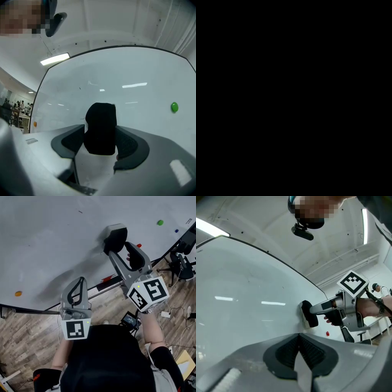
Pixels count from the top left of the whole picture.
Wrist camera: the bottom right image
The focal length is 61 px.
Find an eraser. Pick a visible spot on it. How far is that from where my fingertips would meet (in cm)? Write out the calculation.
Where the fingertips would meet: at (300, 329), depth ≈ 11.0 cm
Eraser: at (307, 314), depth ≈ 21.6 cm
Forward = object depth - fingertip depth = 21.6 - 11.0 = 10.6 cm
Right of the fingertips ≈ 3.3 cm
Down from the fingertips ≈ -0.6 cm
Distance = sqrt(forward^2 + right^2 + down^2) = sqrt(10.6^2 + 3.3^2 + (-0.6)^2) = 11.1 cm
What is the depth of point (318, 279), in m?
2.468
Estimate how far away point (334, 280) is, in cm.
217.3
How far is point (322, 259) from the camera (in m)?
2.311
